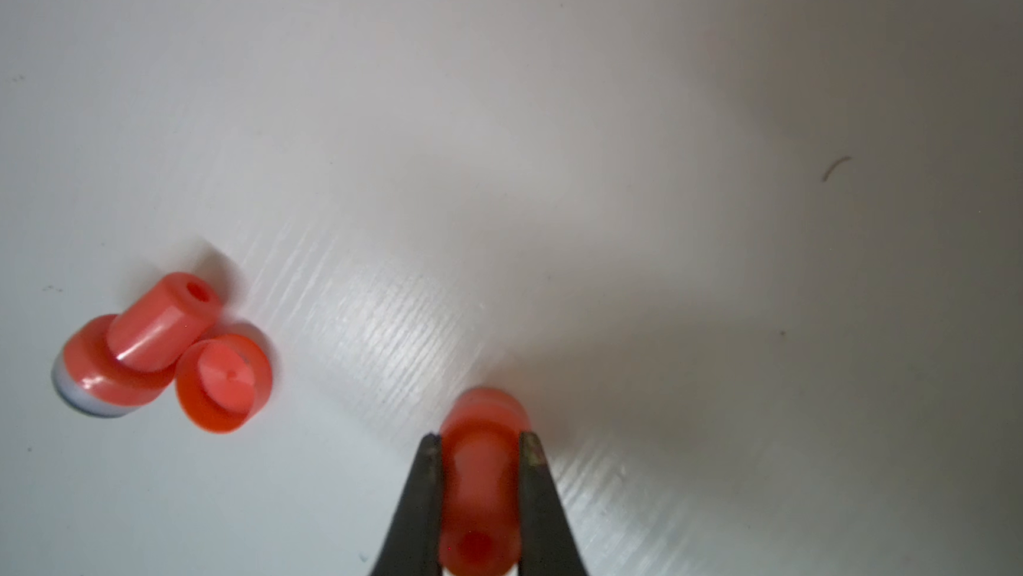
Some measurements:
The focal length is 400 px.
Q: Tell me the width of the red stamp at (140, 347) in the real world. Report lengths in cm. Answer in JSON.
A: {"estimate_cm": 2.1}
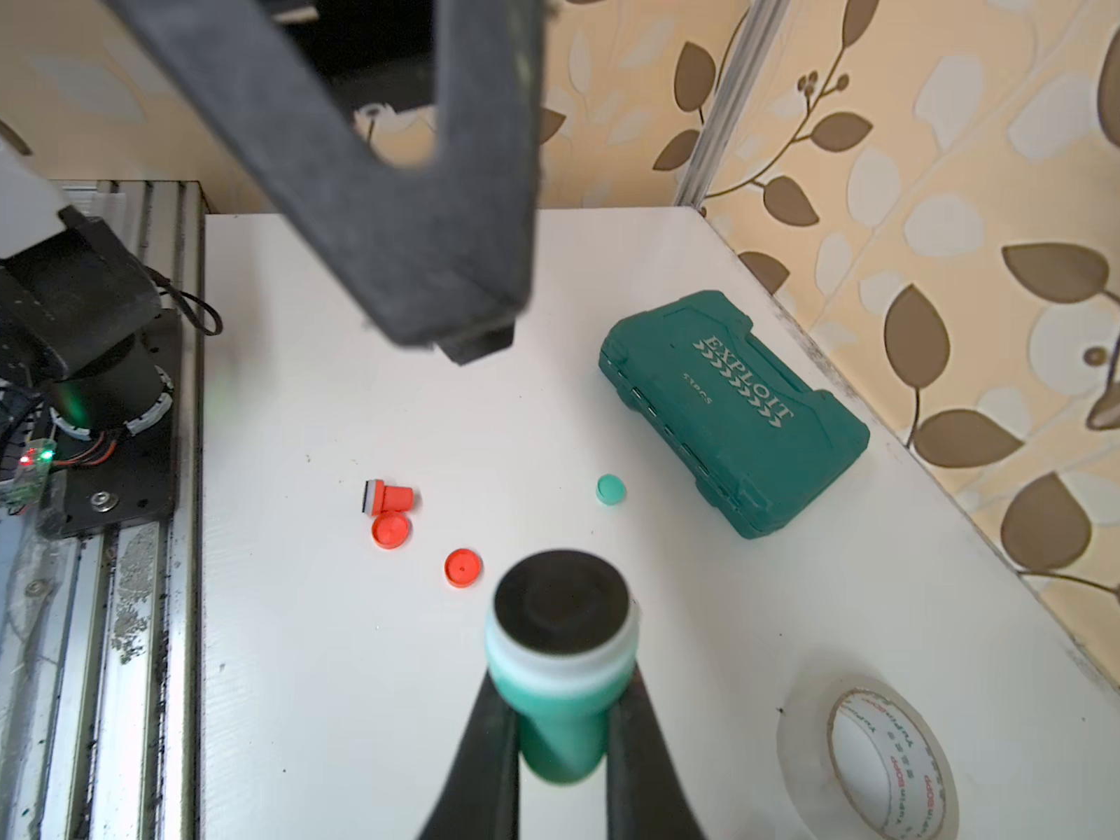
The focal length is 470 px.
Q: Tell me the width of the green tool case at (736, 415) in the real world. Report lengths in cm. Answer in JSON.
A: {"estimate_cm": 23.8}
